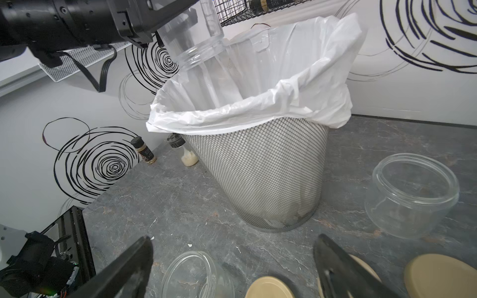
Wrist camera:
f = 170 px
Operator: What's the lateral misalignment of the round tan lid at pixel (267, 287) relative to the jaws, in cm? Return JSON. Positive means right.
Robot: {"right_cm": 5.3}
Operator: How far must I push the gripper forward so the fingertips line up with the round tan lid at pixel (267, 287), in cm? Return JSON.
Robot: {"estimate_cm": 8.4}
